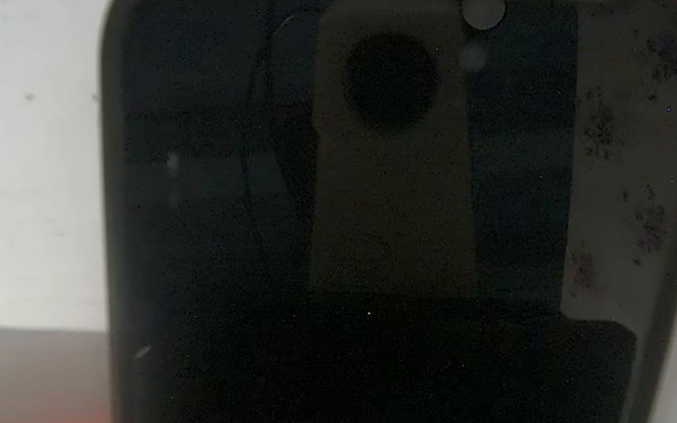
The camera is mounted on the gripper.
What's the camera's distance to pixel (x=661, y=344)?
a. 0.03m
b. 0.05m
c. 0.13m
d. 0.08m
d
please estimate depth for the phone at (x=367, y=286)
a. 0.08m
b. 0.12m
a
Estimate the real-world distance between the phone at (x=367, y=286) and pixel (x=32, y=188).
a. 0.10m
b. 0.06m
b
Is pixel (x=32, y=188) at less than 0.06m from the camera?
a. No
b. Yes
a
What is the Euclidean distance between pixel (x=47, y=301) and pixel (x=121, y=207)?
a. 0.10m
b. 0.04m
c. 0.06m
b
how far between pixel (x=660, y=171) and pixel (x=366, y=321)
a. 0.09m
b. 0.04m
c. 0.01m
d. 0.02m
b
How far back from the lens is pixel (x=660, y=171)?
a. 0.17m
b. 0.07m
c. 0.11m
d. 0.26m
b
